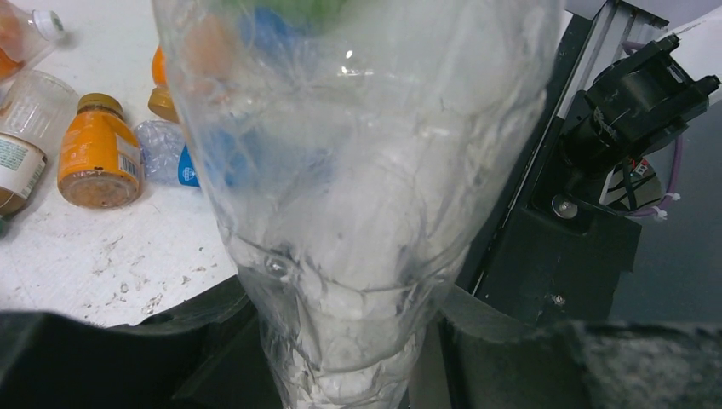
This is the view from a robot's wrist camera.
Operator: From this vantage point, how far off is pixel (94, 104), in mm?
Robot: Approx. 372 millimeters.
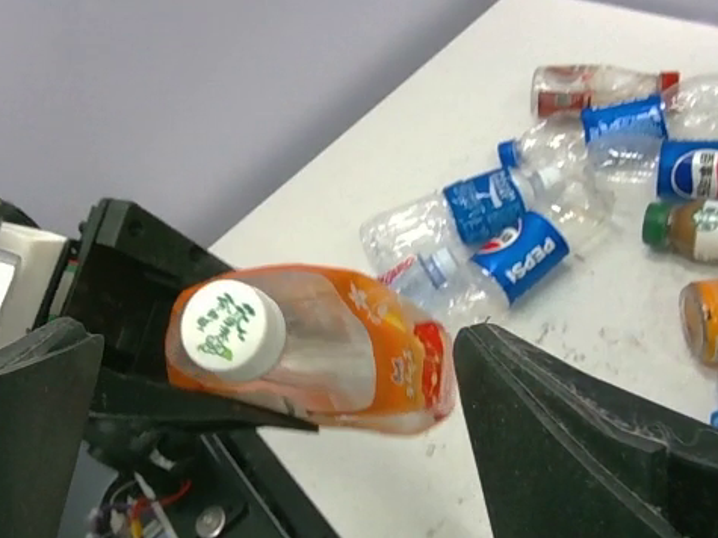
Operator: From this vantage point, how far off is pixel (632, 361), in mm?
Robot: Approx. 582 millimeters.
